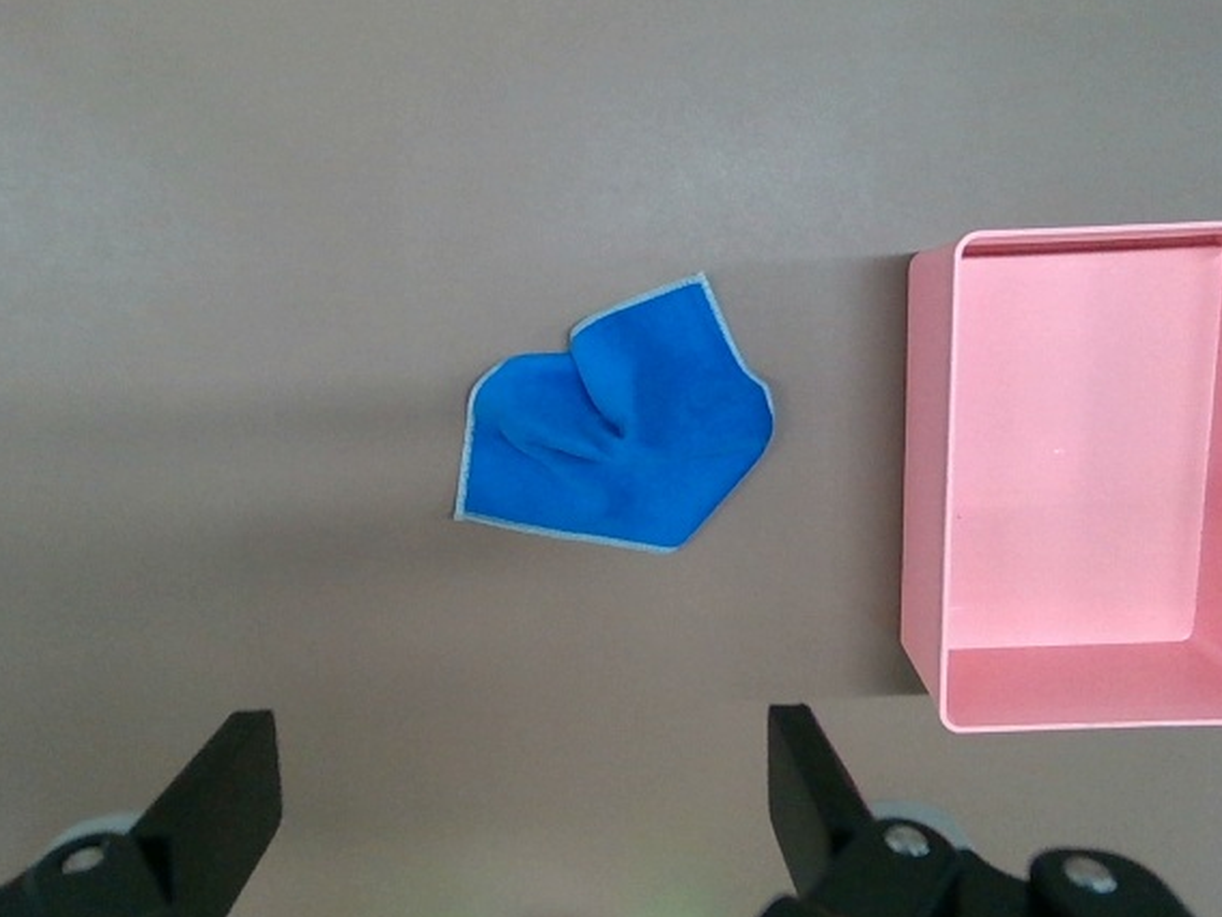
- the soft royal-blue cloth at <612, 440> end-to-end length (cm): 24.2
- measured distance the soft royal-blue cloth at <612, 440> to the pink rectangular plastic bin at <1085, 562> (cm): 37.3
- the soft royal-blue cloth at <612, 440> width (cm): 16.5
